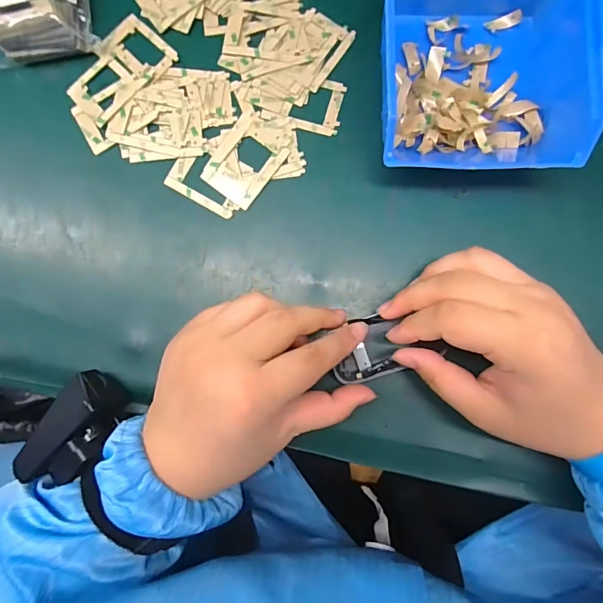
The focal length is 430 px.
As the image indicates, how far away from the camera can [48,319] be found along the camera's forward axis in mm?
301

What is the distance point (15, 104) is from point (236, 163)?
16.8cm

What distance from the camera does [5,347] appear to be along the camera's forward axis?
0.998 ft

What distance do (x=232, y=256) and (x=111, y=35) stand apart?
0.598ft

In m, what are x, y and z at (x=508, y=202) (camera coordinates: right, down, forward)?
(0.145, -0.069, 0.294)

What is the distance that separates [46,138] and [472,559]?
46.6cm

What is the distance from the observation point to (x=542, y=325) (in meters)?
0.208

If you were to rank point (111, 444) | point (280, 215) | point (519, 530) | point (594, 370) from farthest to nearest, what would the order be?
point (519, 530), point (280, 215), point (111, 444), point (594, 370)

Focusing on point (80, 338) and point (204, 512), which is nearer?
point (204, 512)

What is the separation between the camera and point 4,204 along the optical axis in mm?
308

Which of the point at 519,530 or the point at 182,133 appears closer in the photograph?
the point at 182,133

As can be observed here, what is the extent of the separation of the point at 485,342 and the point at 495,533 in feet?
0.838

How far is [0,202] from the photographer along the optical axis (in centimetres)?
30.8

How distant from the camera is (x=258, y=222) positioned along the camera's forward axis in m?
0.297

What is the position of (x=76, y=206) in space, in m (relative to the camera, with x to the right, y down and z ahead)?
(-0.156, -0.067, 0.307)

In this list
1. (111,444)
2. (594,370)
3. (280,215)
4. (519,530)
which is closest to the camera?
(594,370)

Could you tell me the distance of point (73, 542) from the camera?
250 millimetres

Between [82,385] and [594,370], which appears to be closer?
[594,370]

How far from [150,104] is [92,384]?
0.191 meters

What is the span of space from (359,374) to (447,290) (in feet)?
0.266

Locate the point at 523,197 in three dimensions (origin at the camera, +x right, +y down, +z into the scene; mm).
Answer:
(155, -73, 293)

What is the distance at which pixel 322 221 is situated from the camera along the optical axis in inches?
11.54

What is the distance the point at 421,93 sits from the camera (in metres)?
0.284
